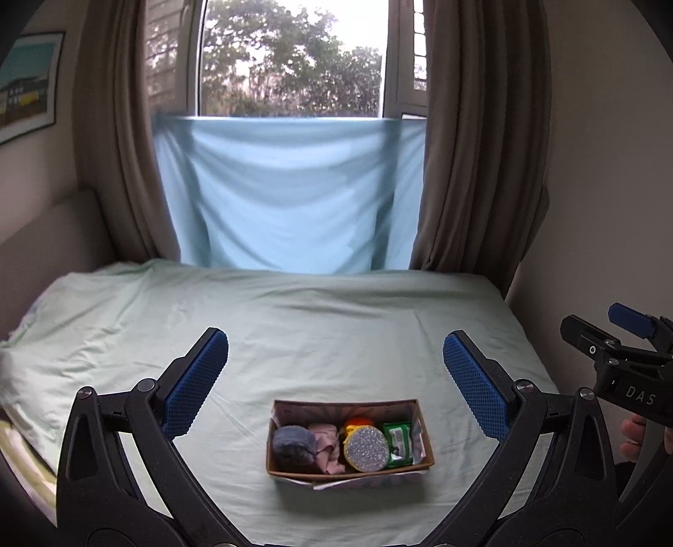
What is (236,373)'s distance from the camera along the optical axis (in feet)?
2.036

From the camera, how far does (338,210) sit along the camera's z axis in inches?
43.57

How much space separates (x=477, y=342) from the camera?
728 mm

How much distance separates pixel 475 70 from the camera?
579mm

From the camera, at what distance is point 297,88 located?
887 mm

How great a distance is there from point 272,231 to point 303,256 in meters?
0.191

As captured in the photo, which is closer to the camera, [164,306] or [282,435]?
[282,435]

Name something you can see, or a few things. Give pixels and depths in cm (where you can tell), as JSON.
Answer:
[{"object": "headboard", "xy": [50, 235]}, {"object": "pink cloth", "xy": [325, 447], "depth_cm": 40.9}, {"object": "bed", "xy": [319, 333], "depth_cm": 77.3}, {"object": "light blue cloth", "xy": [287, 193], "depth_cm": 105.7}, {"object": "round silver sponge", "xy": [365, 450], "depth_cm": 40.9}, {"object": "cardboard box", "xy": [294, 470], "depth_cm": 37.3}]

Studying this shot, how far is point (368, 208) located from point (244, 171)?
55.9cm

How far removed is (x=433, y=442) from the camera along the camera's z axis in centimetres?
46.8

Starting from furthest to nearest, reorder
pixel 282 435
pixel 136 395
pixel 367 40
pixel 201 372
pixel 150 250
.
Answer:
1. pixel 150 250
2. pixel 367 40
3. pixel 282 435
4. pixel 201 372
5. pixel 136 395

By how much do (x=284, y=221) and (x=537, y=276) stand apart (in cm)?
113.0

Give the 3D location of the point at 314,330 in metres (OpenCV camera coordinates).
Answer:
(-0.069, 0.215, 0.782)

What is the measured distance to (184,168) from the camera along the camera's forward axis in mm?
994

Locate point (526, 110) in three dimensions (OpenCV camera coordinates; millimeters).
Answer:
(713, -566, 651)

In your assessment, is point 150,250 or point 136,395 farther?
point 150,250

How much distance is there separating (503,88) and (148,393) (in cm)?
109.5

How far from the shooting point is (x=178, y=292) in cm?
87.5
